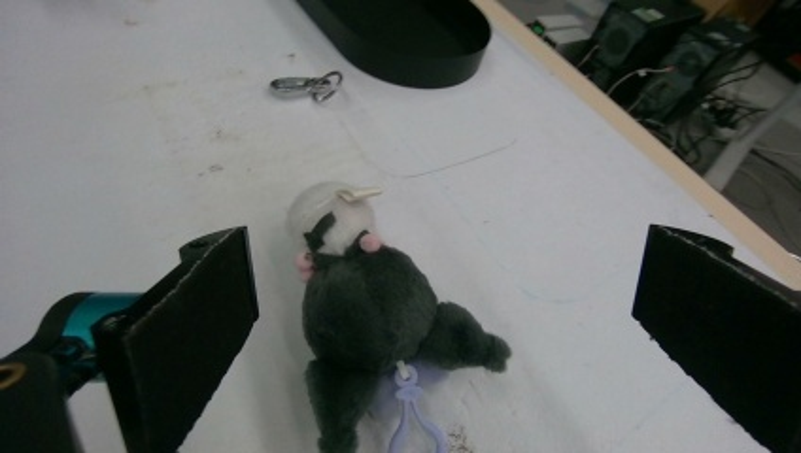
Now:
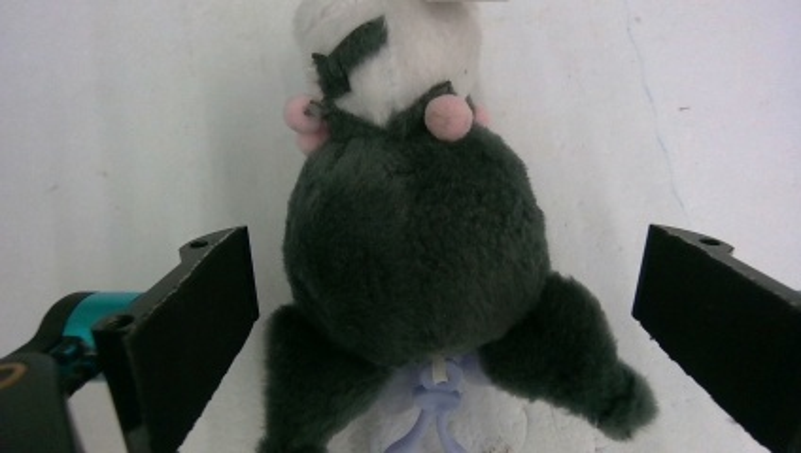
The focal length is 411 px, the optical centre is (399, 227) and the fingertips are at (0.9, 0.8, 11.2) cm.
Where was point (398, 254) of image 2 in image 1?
[366, 299]
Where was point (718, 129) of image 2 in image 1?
[506, 227]
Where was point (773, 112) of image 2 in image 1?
[528, 213]
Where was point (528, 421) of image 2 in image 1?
[467, 408]
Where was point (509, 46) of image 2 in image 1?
[388, 213]
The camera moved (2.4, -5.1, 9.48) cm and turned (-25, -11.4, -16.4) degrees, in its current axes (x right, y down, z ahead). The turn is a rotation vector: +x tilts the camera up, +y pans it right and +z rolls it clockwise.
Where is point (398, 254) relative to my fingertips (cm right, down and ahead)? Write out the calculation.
Same point in image 1: (366, 299)
Lens distortion: small
With the camera's turn undone = (366, 299) rotated by (25, 11.4, 16.4) degrees = (455, 118)
Shift in y = 118 - 254 = -136 px
Pixels from centre = 118 - 227 = -109 px
Depth = (focal length · move down - pixels from centre · move ahead) / shift = (411 · (-5.1) - (-109) · 9.48) / (-136) = (-2096.1 - (-1033.32)) / (-136) = -1062.78 / (-136) = 7.8 cm
Right of the camera = (x - centre x) · depth / focal length = (398 - 399) · 7.8 / 411 = 0.0 cm
Down from the camera = (y - centre y) · depth / focal length = (254 - 227) · 7.8 / 411 = 0.5 cm
Offset = (right, down, depth) - fingertips = (0.0, 0.5, 7.8) - (0.9, 0.8, 11.2) = (-0.9, -0.3, -3.4) cm
Between the fingers? maybe
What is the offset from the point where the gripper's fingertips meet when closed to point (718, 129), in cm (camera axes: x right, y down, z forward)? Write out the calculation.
Same point in image 1: (506, 227)
Lens distortion: small
With the camera's turn undone = (506, 227) rotated by (25, 11.4, 16.4) degrees = (637, 81)
Shift in x = 637 - 718 = -81 px
Pixels from centre = 637 - 399 = 238 px
Depth = (focal length · move right - pixels from centre · move ahead) / shift = (411 · 2.4 - 238 · 9.48) / (-81) = (986.4 - 2256.24) / (-81) = -1269.84 / (-81) = 15.7 cm
Right of the camera = (x - centre x) · depth / focal length = (718 - 399) · 15.7 / 411 = 12.2 cm
Down from the camera = (y - centre y) · depth / focal length = (129 - 227) · 15.7 / 411 = -3.7 cm
Offset = (right, down, depth) - fingertips = (12.2, -3.7, 15.7) - (0.9, 0.8, 11.2) = (11.3, -4.5, 4.5) cm
Between the fingers? no
